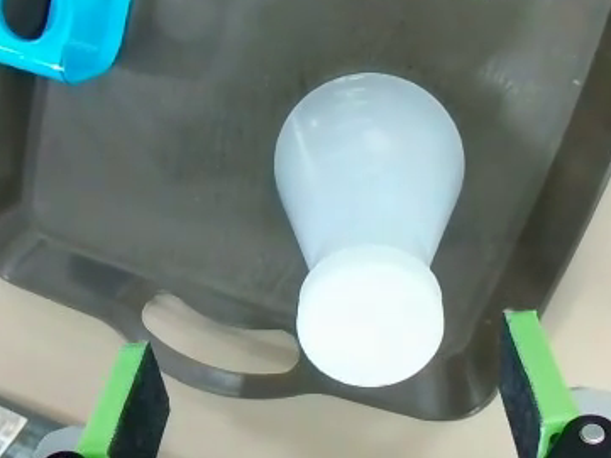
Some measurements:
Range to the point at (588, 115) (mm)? 255
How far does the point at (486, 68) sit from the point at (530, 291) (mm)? 108
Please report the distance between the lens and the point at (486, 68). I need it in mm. 259
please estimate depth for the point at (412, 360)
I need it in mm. 158
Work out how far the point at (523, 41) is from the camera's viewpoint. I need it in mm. 252
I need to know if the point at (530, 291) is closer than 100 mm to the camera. No
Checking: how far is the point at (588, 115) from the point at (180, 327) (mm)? 236
